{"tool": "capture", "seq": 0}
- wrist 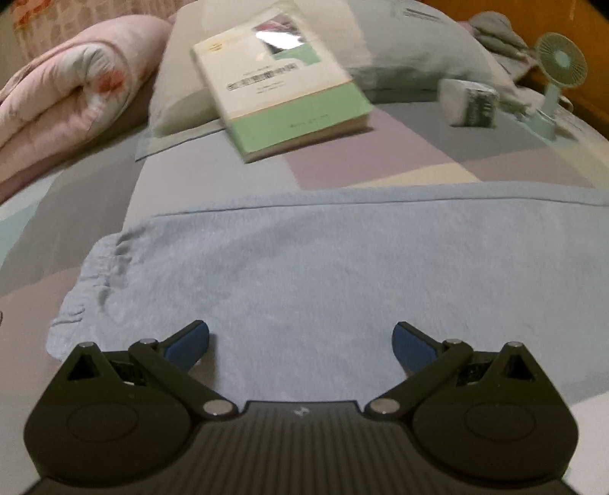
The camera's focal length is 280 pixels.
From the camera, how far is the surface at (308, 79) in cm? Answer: around 31 cm
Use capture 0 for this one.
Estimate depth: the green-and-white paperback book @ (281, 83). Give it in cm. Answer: around 30 cm
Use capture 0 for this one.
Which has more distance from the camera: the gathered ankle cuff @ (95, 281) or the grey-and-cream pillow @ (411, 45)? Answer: the grey-and-cream pillow
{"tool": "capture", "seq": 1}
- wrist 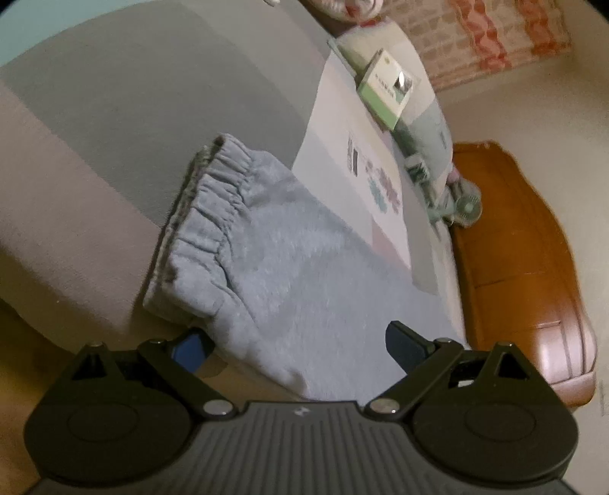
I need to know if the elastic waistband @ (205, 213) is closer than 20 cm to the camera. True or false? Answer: true
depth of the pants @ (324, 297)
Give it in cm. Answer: around 24 cm
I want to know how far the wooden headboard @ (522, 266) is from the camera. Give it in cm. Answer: around 104 cm
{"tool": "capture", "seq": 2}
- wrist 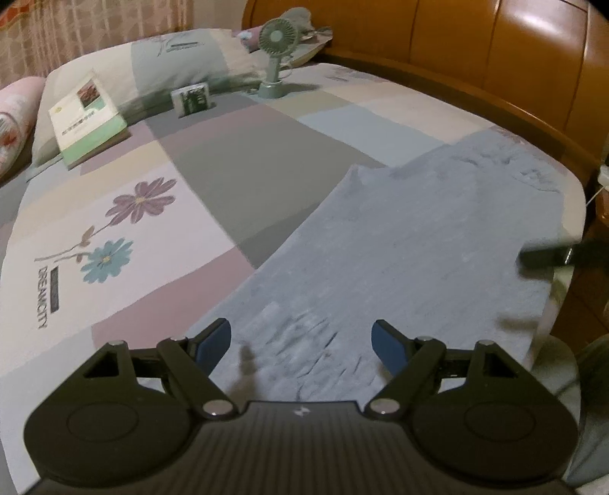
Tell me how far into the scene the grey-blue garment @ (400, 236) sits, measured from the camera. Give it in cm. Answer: around 28 cm
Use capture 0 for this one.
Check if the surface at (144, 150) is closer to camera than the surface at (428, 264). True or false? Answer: false
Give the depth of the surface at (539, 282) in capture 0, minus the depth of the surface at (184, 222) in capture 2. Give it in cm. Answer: -15 cm
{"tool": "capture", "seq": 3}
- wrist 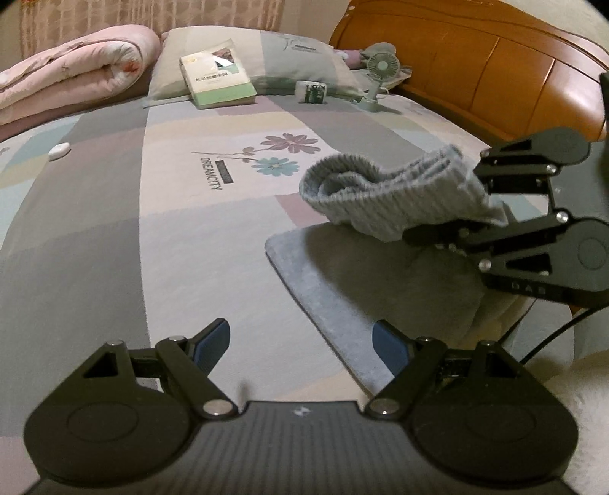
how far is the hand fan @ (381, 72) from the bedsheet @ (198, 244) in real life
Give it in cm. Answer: around 78 cm
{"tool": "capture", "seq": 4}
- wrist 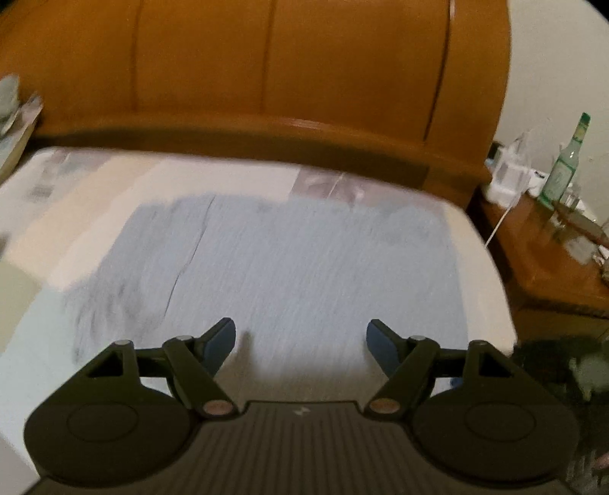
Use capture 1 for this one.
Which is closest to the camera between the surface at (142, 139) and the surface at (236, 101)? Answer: the surface at (142, 139)
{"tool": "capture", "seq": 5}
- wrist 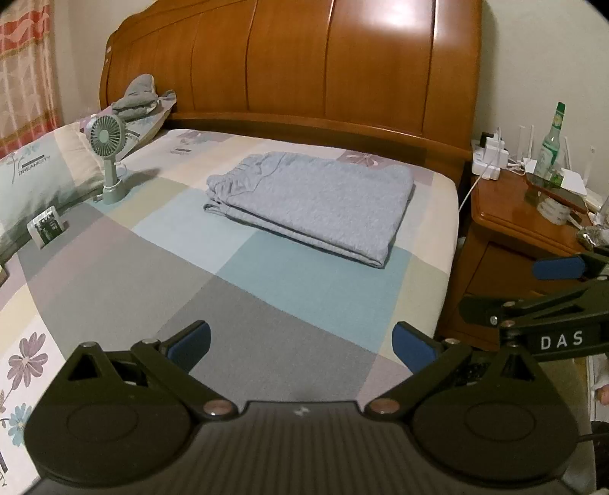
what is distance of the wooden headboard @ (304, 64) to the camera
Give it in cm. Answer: around 63 cm
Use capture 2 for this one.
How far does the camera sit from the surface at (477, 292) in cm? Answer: around 23 cm
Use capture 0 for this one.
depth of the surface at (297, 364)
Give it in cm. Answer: around 14 cm
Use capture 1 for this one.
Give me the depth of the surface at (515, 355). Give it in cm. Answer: around 7 cm
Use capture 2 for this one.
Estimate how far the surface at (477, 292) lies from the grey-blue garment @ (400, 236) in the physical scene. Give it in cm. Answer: around 10 cm
